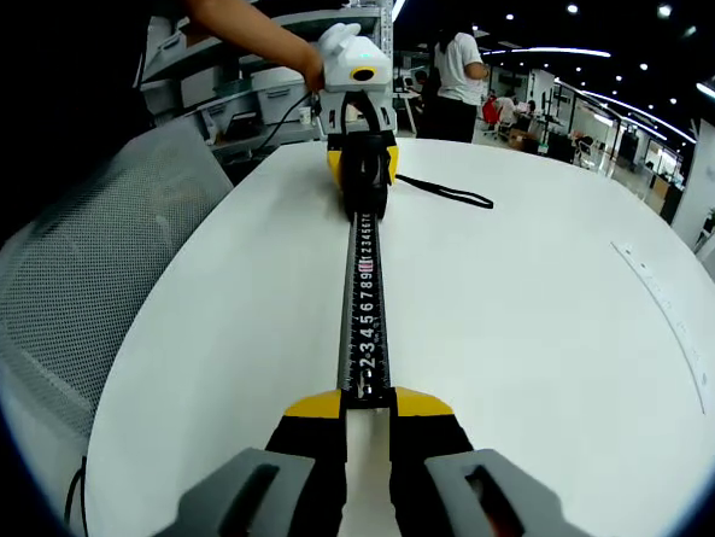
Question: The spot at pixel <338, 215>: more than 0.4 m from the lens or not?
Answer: No.

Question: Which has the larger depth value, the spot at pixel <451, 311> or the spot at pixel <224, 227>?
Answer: The spot at pixel <224, 227> is more distant.

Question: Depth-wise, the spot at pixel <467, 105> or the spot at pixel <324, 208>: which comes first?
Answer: It looks like the spot at pixel <324, 208> is nearer.

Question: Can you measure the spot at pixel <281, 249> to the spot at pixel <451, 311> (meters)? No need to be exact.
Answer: 0.16 m or so.

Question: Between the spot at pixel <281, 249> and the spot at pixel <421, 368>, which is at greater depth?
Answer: The spot at pixel <281, 249> is more distant.

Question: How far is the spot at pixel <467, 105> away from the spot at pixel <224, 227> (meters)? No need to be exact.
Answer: Somewhere around 1.70 m.

